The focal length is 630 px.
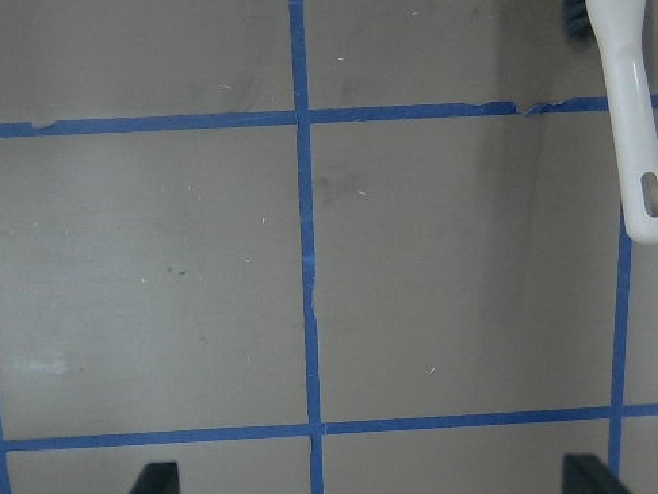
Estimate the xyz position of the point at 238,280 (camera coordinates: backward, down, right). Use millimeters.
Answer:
(-465, 25, -67)

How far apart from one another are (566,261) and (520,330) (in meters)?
0.062

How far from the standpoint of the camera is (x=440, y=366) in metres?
0.485

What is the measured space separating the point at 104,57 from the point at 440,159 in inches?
9.66

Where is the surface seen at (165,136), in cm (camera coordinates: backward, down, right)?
(-44.2, -7.8, -11.5)

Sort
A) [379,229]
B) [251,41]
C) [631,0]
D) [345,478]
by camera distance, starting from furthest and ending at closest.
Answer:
[345,478] → [379,229] → [251,41] → [631,0]

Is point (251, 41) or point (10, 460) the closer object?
point (251, 41)

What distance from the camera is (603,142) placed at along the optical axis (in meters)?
0.458

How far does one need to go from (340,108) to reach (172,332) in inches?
8.12

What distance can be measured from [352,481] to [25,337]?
27.5cm

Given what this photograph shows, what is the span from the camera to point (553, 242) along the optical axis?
471 millimetres

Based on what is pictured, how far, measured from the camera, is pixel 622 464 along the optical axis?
0.509m

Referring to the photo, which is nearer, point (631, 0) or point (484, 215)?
point (631, 0)

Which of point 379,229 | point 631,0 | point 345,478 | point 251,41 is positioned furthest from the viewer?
point 345,478

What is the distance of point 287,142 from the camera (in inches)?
17.60

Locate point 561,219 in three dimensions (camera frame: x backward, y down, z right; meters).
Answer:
(-0.468, -0.020, 0.172)

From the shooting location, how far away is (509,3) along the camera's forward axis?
1.432ft

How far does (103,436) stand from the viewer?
1.586 ft

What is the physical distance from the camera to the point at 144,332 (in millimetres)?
469

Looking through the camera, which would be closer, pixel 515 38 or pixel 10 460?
pixel 515 38

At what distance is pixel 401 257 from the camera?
467 millimetres

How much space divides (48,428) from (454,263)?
335mm

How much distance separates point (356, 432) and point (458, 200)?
0.196m
